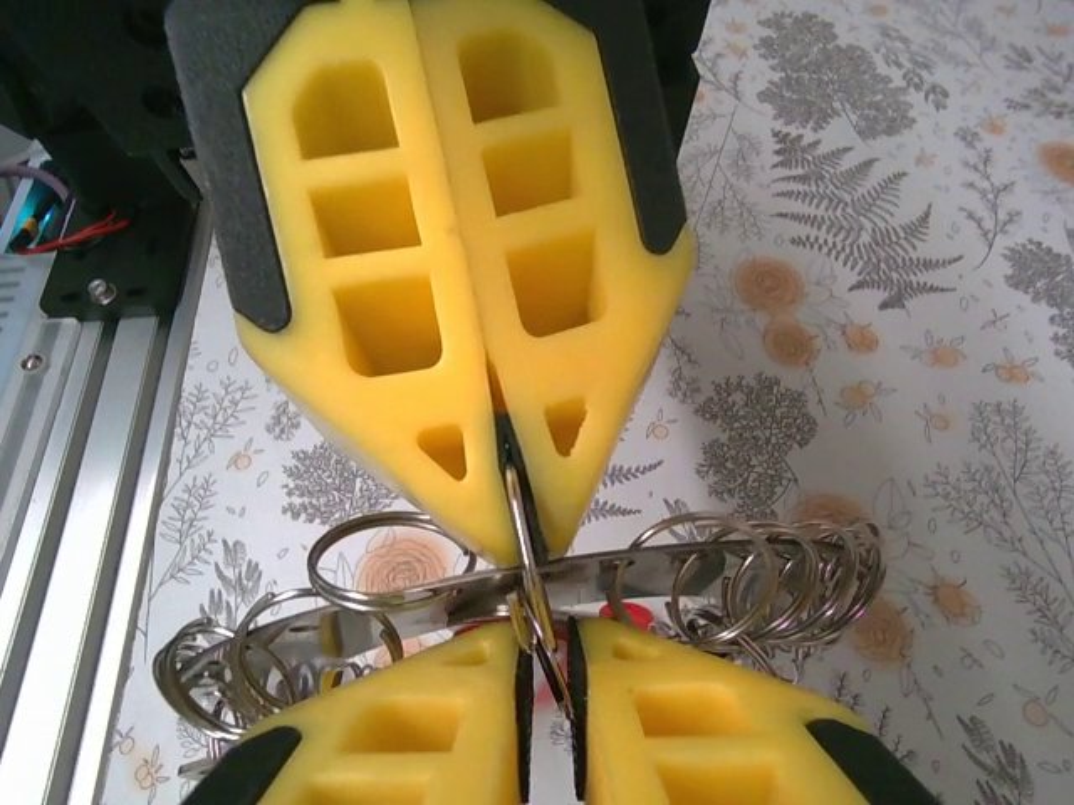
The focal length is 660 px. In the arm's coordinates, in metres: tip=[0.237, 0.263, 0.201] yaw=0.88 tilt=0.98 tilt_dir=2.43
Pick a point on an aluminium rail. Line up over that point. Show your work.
Aluminium rail: pixel (67, 505)
Going straight down, the gripper lands at: (533, 741)
Offset right in the picture ≈ -0.219 m
Offset up in the picture ≈ 0.100 m
Picture right, in the arm's axes = (cos(yaw), sin(yaw)) = (cos(0.88), sin(0.88)) = (0.637, 0.771)
Picture up, in the arm's axes = (-sin(yaw), cos(yaw)) = (-0.771, 0.637)
Move = offset right * picture right + offset up * picture up = -0.219 * (0.637, 0.771) + 0.100 * (-0.771, 0.637) = (-0.217, -0.105) m
Goal = tip + move = (0.237, 0.263) + (-0.217, -0.105) = (0.020, 0.158) m
Distance to move = sqrt((-0.217)^2 + (-0.105)^2) = 0.241 m
Lined up to begin with (within 0.02 m)? 0.241 >= 0.02, so no
